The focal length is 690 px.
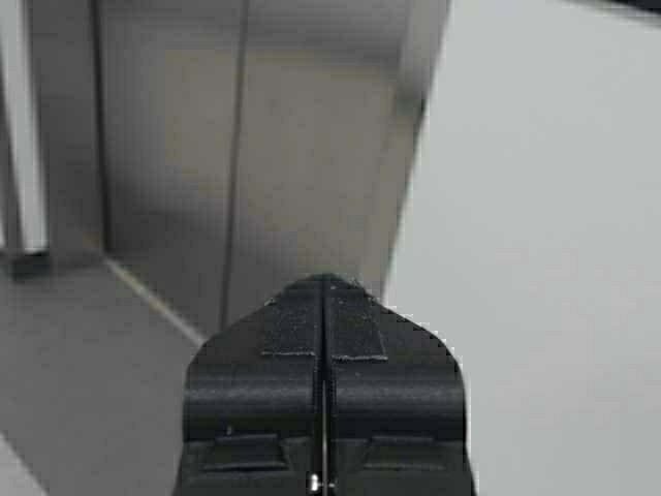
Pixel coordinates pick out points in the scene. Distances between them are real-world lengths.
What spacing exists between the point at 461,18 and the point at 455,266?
0.884 feet

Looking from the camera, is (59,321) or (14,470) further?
(59,321)

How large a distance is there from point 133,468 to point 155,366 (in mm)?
310

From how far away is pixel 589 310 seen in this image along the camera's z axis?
27.26 inches

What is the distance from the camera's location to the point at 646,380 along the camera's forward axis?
67.5cm

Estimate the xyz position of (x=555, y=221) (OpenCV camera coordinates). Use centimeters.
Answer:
(22.4, -4.4, 68.6)

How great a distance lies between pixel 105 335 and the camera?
1.698 m

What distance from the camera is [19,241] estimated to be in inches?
70.01

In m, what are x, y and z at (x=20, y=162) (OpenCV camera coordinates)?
(-0.758, -0.252, 1.676)

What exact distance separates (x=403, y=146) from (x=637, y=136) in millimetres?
258

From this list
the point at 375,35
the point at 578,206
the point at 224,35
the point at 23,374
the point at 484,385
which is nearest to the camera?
the point at 578,206

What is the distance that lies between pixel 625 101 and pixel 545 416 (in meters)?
0.357

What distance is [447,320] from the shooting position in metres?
0.825

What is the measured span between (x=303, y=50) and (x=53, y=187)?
2.893 feet

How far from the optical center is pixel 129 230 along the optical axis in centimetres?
181.8

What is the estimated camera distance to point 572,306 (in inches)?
27.71

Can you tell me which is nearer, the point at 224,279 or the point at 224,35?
the point at 224,35

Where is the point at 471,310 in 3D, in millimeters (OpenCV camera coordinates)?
(163, 52, 795)

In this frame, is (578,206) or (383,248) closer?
(578,206)

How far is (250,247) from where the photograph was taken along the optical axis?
1.466 m

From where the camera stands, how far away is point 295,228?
1339 millimetres

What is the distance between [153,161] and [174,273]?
0.939 feet

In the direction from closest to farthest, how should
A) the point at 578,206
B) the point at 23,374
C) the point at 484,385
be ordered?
the point at 578,206
the point at 484,385
the point at 23,374
